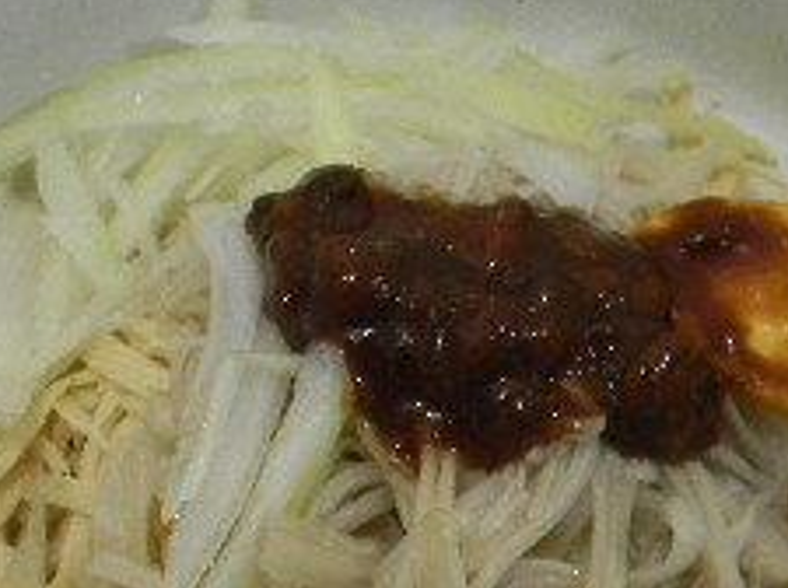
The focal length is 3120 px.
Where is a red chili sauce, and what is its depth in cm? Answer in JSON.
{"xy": [485, 320], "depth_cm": 40.6}
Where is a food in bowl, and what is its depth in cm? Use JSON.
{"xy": [369, 509], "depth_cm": 42.3}
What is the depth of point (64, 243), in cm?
44.4
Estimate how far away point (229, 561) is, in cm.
41.4
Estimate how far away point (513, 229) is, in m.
0.415
